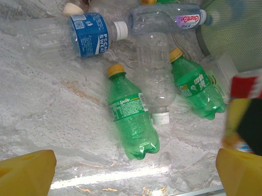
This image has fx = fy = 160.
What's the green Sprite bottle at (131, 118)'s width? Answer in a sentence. Edge to edge, the green Sprite bottle at (131, 118) spans 5.8 cm.
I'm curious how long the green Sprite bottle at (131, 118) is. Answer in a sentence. Along its longest axis, the green Sprite bottle at (131, 118) measures 15.5 cm.
